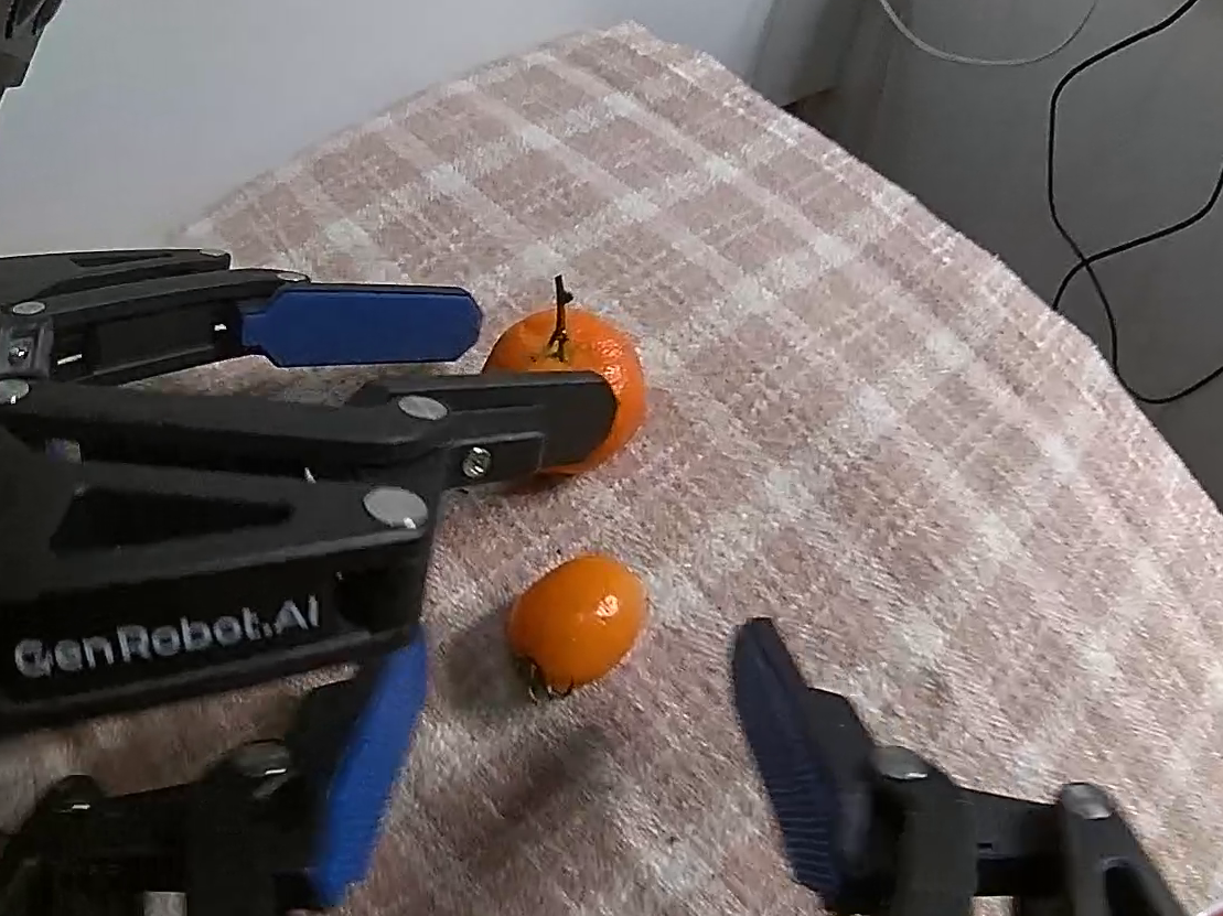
- How far does the large orange at pixel x=553, y=340 lie from the point of view of this shot? Report lengths in cm.
- 14.3 cm
- Give me the width of the smaller orange at pixel x=577, y=618, please. Report lengths in cm.
- 2.9 cm
- the depth at the smaller orange at pixel x=577, y=618? Report lengths in cm.
- 12.6 cm
